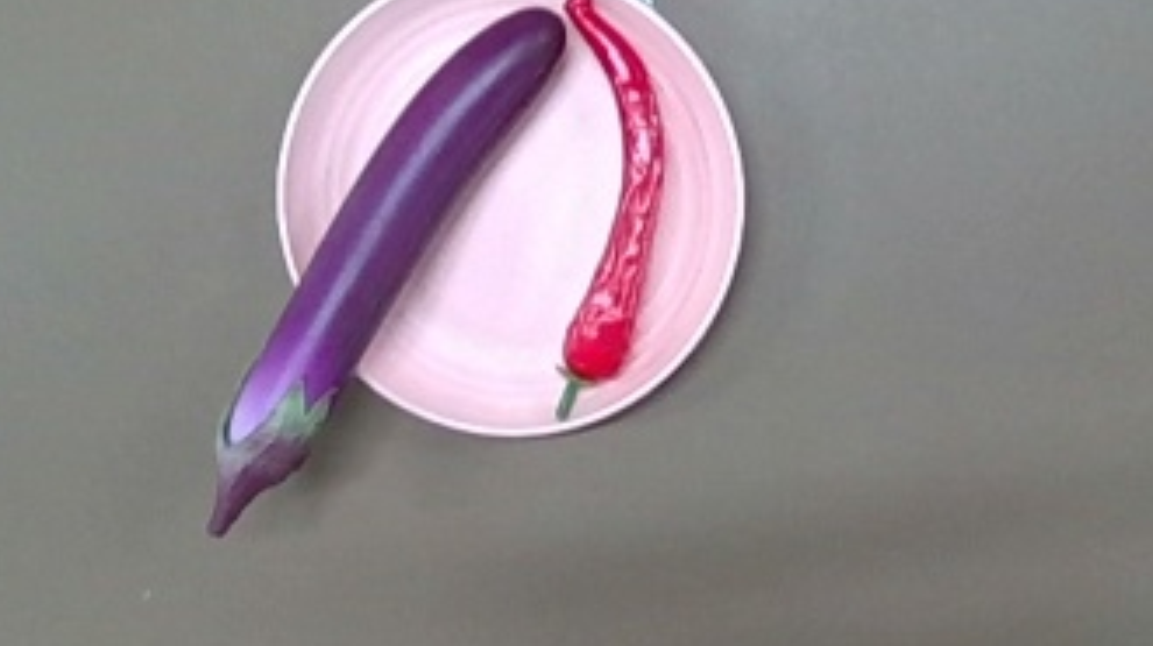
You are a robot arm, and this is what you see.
### To wedge a folded napkin into the gap between the curved red chili pepper at x=627, y=197 and the slim purple eggplant, which side of the curved red chili pepper at x=627, y=197 should it go against, from the camera's view: right or left?
Left.

### If one sentence says the slim purple eggplant is not left of centre and another says the slim purple eggplant is not right of centre, which sentence is wrong, the first or the second?
The first.

